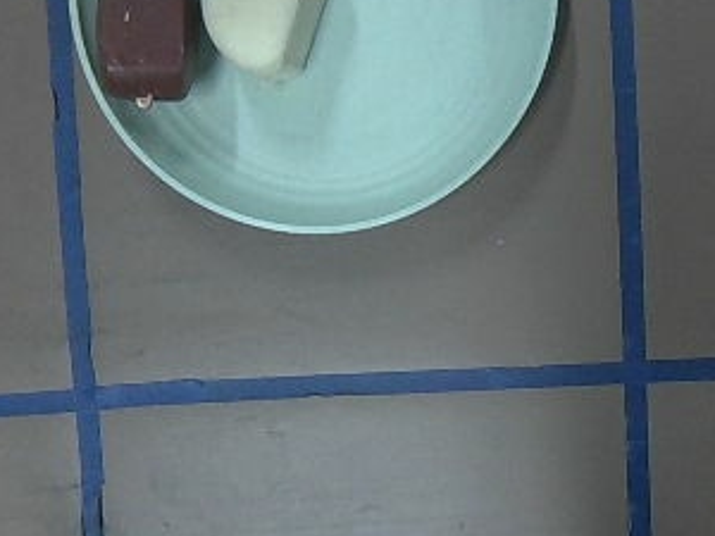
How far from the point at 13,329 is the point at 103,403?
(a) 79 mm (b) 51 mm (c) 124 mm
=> b
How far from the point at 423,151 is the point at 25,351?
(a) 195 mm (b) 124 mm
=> a
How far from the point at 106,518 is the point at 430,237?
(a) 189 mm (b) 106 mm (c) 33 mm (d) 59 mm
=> a
